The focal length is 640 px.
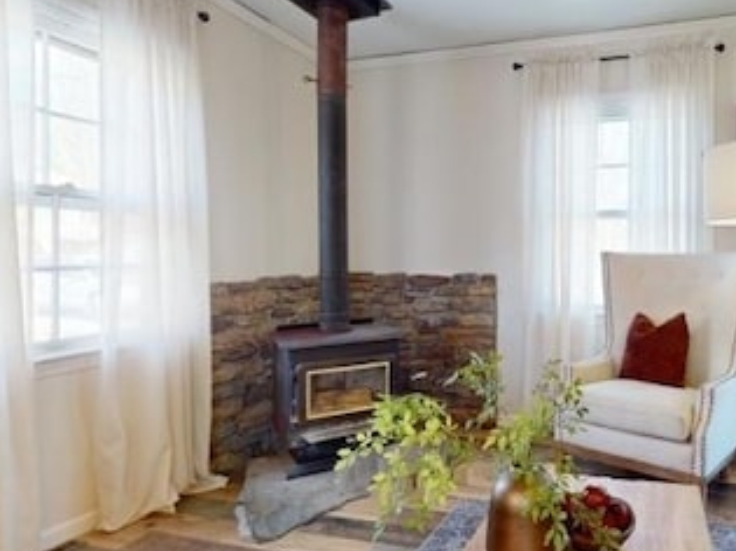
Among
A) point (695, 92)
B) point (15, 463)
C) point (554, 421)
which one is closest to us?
point (554, 421)

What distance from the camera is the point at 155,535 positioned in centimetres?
267

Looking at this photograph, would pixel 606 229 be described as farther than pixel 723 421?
Yes

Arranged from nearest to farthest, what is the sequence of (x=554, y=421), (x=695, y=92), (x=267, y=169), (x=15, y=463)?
(x=554, y=421) → (x=15, y=463) → (x=695, y=92) → (x=267, y=169)

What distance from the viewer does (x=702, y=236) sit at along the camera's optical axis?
3.25 meters

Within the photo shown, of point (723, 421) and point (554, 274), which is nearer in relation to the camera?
point (723, 421)

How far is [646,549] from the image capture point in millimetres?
1345

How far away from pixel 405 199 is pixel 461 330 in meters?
0.93

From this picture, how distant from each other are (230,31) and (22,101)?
4.36 ft

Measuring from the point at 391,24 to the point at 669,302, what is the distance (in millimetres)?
2205

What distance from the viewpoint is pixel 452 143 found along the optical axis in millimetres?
4107

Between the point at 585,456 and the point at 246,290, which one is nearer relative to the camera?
the point at 585,456

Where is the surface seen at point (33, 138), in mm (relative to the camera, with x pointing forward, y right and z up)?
(2635, -1132, 473)

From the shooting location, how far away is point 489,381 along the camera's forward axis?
1355mm

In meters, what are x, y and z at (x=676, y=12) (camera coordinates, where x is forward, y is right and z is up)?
(3.26, 1.67, 1.43)

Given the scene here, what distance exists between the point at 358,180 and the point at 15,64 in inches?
85.2

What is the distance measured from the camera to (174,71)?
3.13m

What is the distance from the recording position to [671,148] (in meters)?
3.30

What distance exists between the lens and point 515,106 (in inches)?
153

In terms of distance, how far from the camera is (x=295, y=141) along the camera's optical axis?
4.12 m

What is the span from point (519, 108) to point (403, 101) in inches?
31.3

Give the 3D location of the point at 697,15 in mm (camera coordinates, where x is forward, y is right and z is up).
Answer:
(3263, 1792, 1430)

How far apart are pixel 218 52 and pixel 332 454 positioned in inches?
83.1
